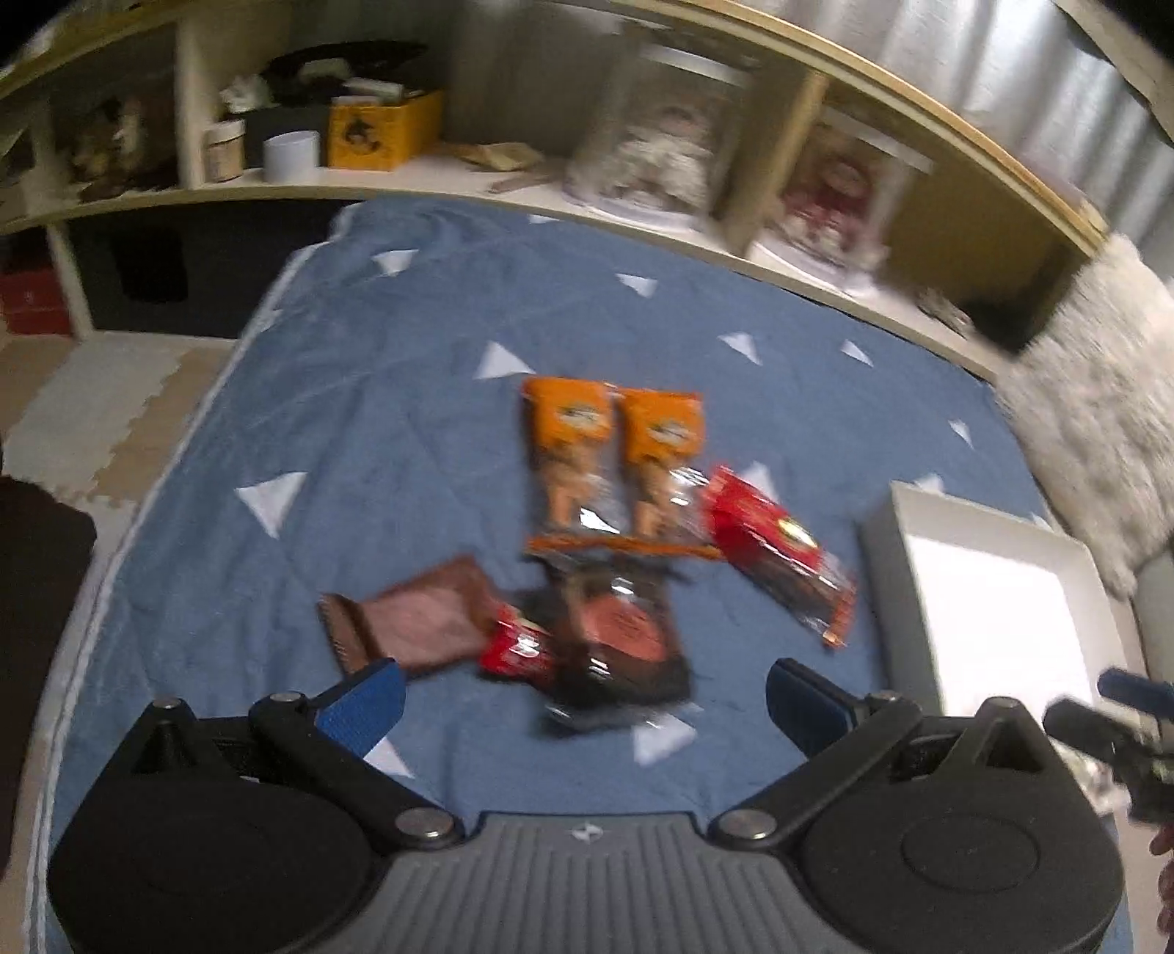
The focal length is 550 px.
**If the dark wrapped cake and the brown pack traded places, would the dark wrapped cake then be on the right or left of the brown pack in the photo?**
left

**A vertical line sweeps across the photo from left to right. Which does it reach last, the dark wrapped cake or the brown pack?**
the dark wrapped cake

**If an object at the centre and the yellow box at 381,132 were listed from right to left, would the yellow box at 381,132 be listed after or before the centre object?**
after

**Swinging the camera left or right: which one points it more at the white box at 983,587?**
right

